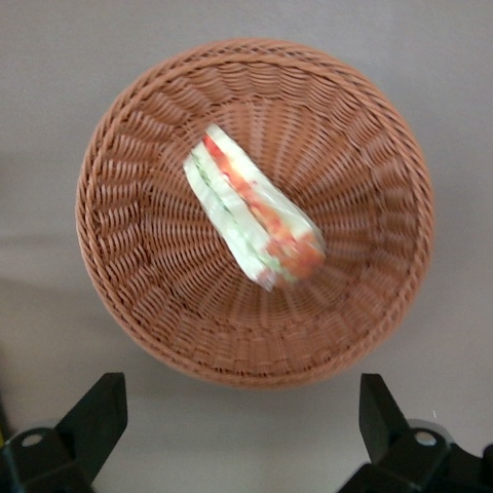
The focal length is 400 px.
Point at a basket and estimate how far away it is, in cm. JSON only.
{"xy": [150, 298], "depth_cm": 37.6}
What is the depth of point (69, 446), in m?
0.111
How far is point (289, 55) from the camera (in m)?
0.288
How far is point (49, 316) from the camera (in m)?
0.420
